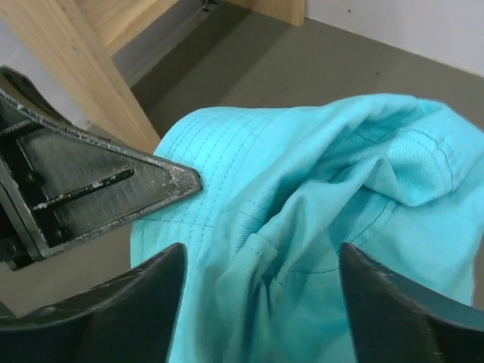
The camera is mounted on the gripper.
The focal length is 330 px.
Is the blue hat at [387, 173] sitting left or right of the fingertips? right
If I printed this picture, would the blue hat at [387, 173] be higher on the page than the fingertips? yes
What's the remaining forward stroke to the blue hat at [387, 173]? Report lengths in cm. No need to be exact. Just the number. 4
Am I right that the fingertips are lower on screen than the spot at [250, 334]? no
